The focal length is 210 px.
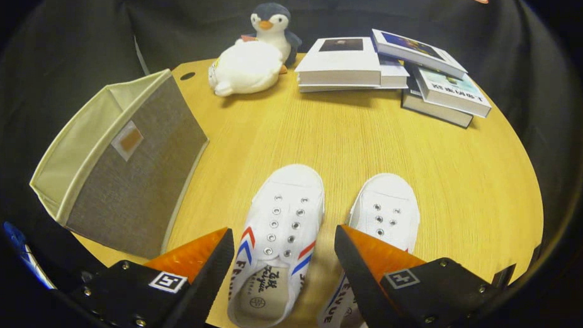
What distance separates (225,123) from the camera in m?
0.405

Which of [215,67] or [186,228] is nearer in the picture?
[186,228]

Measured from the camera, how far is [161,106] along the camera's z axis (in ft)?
0.756

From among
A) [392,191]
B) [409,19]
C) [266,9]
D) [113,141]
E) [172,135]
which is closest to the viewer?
[113,141]

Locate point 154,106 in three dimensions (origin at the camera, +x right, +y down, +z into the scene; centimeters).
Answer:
(-17.8, -8.3, 21.7)

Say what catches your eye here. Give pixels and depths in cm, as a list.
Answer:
- white plush toy [245, 70]: 38.5 cm
- table [366, 143]: 33.3 cm
- storage box [126, 168]: 18.2 cm
- penguin plush [273, 29]: 40.6 cm

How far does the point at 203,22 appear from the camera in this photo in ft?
1.873

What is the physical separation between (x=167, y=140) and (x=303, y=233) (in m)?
0.231

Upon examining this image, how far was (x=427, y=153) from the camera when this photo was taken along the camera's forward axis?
0.303 metres

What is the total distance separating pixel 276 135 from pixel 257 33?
34.1 cm

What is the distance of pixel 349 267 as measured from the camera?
0.112 meters

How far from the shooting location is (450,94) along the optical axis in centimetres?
29.4

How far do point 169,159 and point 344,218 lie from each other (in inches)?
10.54

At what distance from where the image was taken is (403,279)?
68mm

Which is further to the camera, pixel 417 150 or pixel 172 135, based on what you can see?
pixel 417 150

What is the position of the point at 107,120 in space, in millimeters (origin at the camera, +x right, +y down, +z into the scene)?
(-359, -90, 276)

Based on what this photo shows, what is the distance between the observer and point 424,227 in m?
0.237

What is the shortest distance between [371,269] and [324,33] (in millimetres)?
758
